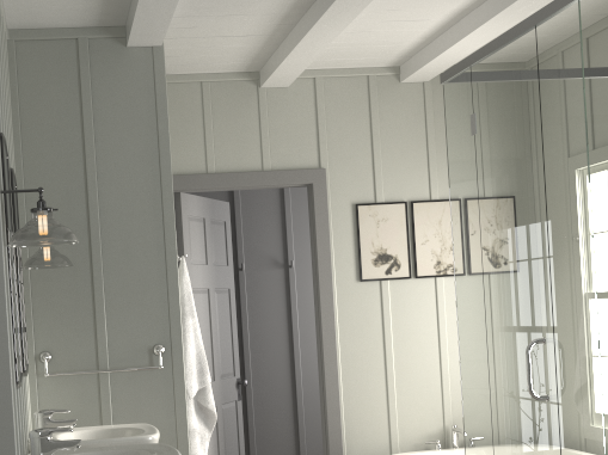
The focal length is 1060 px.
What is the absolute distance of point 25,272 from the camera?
16.1 ft

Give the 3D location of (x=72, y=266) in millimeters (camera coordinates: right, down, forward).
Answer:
(-1104, 184, 4969)

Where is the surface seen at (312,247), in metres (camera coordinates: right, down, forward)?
(0.05, 0.12, 6.35)

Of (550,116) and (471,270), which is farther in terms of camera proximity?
(471,270)

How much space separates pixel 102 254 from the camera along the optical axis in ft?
16.4

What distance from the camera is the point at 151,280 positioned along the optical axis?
5050 millimetres

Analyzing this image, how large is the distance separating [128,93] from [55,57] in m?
0.38

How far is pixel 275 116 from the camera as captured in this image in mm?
6323

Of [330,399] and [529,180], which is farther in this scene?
[330,399]

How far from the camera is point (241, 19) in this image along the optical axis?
5206 millimetres

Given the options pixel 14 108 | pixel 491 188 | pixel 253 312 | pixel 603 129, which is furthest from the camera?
pixel 253 312

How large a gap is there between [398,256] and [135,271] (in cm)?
193

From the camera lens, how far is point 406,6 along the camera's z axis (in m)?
5.25

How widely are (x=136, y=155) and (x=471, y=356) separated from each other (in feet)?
6.02

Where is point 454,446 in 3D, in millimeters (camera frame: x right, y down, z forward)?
(891, 1300, 6323)

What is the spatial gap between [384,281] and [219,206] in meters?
1.19

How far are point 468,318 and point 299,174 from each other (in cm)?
200

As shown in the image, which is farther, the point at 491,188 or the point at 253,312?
the point at 253,312

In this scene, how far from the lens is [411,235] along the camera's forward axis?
645 centimetres

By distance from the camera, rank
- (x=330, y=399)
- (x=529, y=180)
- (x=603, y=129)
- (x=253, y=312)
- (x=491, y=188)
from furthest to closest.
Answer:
(x=253, y=312) > (x=330, y=399) > (x=491, y=188) > (x=529, y=180) > (x=603, y=129)

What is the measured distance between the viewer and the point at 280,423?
24.6 ft

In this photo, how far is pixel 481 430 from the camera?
176 inches

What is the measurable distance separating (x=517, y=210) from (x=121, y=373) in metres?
2.03
